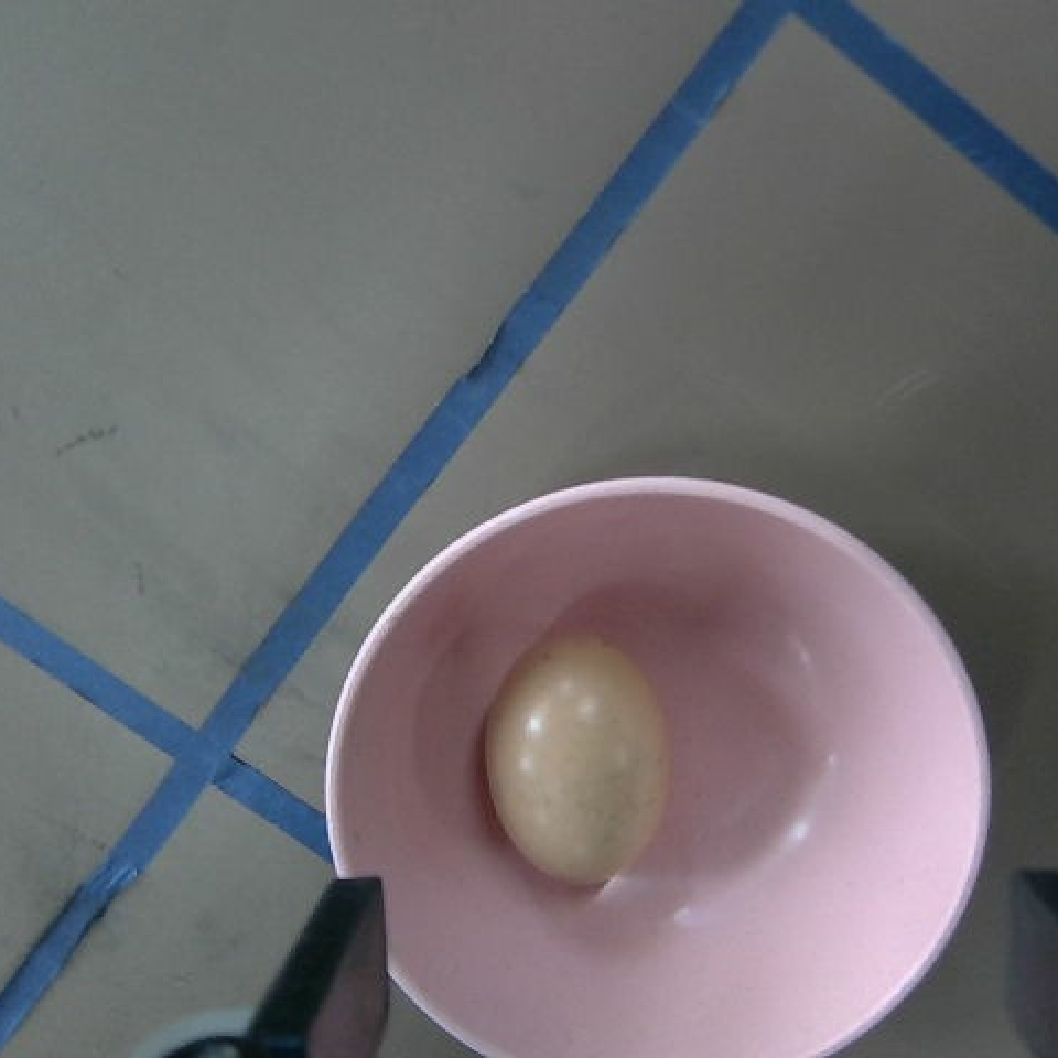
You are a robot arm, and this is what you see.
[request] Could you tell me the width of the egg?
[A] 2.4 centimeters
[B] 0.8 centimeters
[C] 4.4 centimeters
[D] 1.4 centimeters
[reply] [C] 4.4 centimeters
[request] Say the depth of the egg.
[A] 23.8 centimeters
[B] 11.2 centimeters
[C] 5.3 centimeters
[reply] [A] 23.8 centimeters
